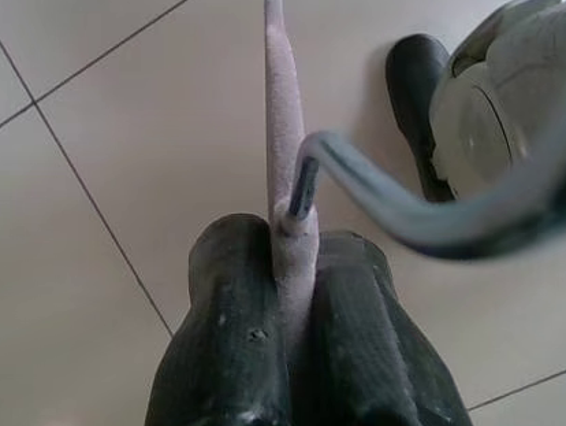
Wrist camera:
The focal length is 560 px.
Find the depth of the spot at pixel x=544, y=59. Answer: Looking through the camera, the spot at pixel x=544, y=59 is about 21.3 cm away.
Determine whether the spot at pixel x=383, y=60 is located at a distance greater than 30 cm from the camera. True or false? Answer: True
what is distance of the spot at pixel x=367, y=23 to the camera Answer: The spot at pixel x=367, y=23 appears at a camera distance of 56.1 cm.
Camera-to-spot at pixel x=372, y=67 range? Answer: The spot at pixel x=372, y=67 is at a depth of 57.3 cm.
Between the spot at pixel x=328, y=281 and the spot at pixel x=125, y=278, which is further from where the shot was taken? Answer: Of the spot at pixel x=125, y=278 and the spot at pixel x=328, y=281, the camera is farther from the spot at pixel x=125, y=278.
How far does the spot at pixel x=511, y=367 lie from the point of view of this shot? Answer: Looking through the camera, the spot at pixel x=511, y=367 is about 63.8 cm away.
